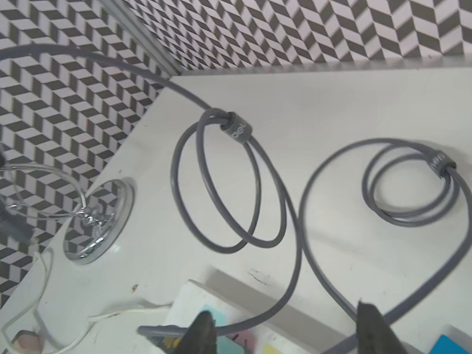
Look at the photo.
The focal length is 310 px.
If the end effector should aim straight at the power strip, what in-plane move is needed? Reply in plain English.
0.9 cm to the right and 17.6 cm down, then it's aligned.
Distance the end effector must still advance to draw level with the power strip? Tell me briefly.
Approximately 10.0 cm.
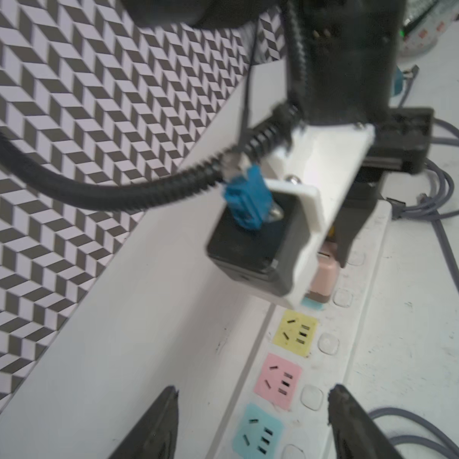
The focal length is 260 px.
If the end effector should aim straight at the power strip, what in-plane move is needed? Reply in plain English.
3.4 cm to the right and 13.2 cm down, then it's aligned.
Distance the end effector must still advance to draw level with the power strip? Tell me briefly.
Approximately 6.5 cm.
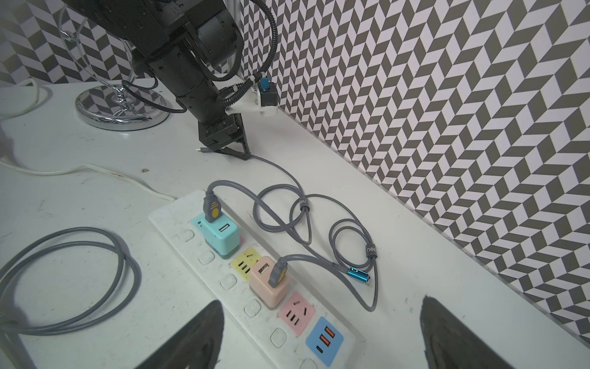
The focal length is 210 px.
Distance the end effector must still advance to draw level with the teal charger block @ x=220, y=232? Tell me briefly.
Approximately 13.2 cm.
